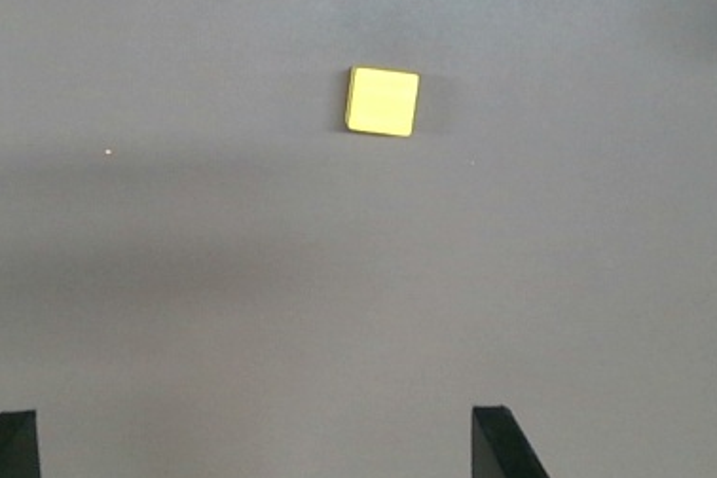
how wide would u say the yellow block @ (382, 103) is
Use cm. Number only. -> 5.2
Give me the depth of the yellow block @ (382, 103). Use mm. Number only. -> 581
